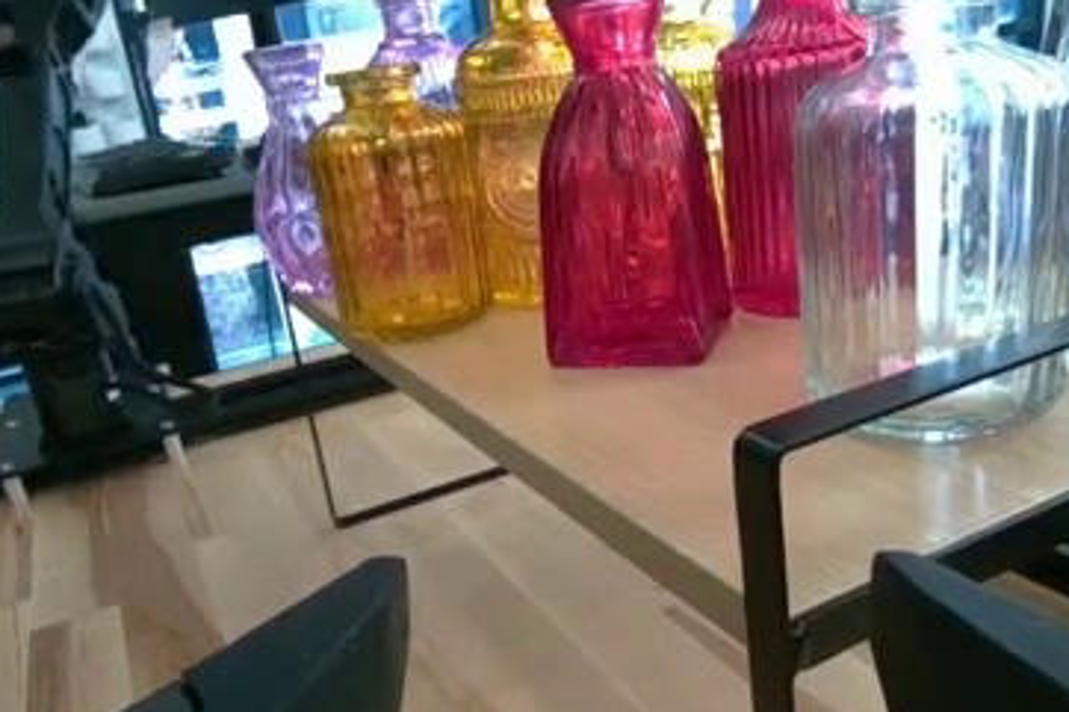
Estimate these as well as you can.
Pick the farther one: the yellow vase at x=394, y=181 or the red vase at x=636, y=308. the yellow vase
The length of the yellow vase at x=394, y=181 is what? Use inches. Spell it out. four inches
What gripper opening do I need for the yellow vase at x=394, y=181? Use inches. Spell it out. two inches
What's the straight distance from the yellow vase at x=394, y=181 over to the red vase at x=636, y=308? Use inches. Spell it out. four inches
